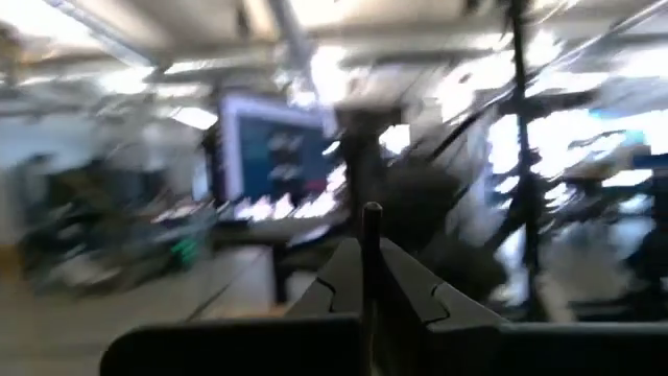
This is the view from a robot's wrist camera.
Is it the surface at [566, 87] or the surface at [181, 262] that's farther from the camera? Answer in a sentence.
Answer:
The more distant is the surface at [181, 262].
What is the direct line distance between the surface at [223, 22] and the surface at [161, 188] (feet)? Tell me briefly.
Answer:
Looks like 7 feet.
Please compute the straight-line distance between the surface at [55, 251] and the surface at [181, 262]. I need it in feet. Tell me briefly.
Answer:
Around 5 feet, point to point.
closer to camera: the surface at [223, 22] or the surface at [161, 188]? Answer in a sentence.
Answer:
The surface at [223, 22] sits closer.
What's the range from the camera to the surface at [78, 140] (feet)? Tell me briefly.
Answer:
Somewhere near 13 feet.
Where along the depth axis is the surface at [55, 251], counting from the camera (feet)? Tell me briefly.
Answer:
Looks like 13 feet.
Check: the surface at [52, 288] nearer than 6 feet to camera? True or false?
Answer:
False.
